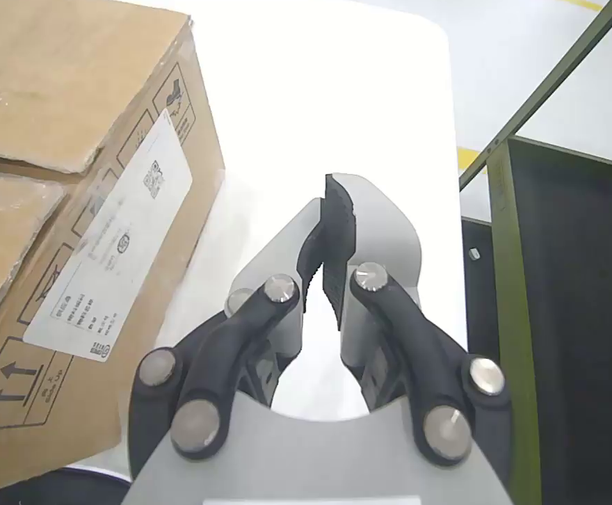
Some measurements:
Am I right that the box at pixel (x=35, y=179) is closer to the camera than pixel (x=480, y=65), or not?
yes

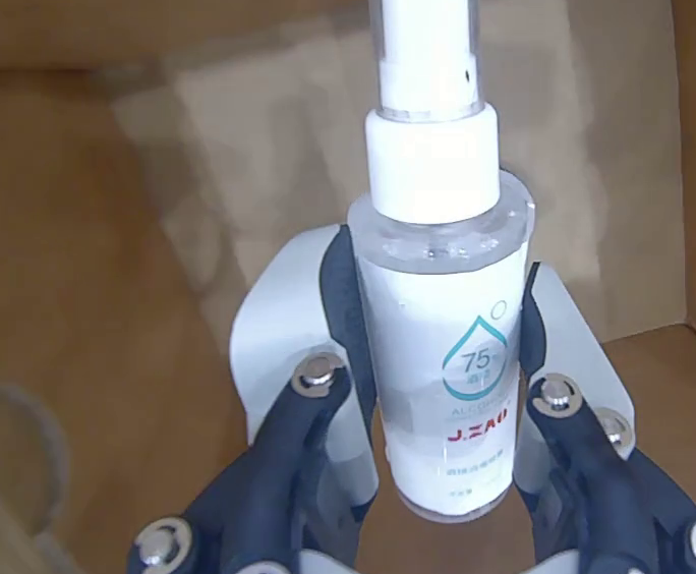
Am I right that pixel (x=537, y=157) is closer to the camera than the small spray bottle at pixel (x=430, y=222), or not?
no

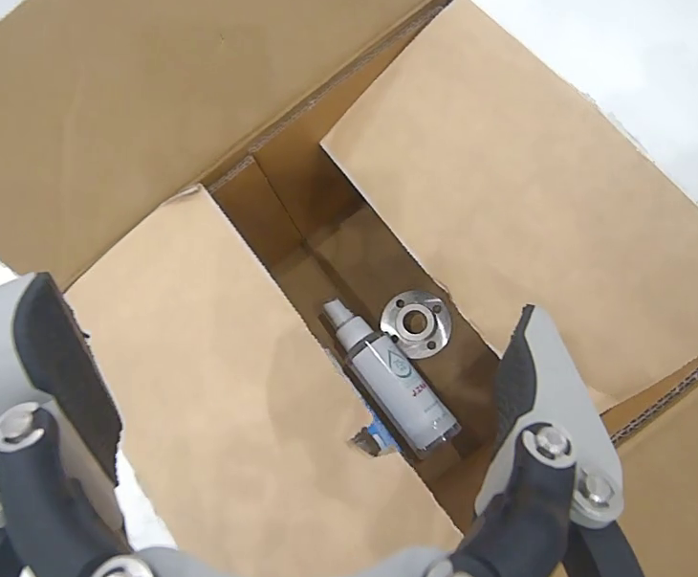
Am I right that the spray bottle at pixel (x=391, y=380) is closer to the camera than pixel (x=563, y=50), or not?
yes

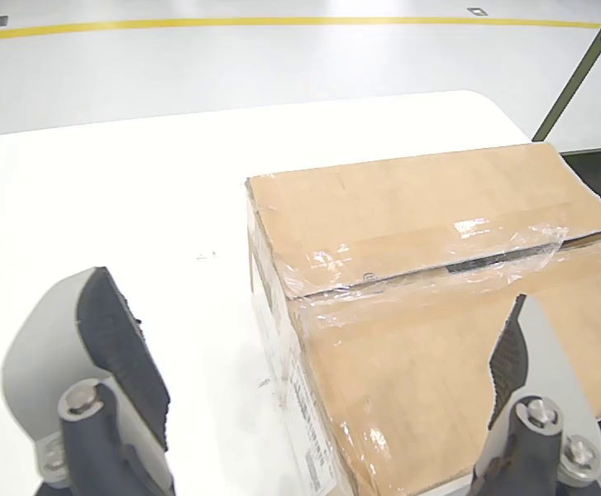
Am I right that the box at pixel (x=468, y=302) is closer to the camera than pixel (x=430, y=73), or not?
yes

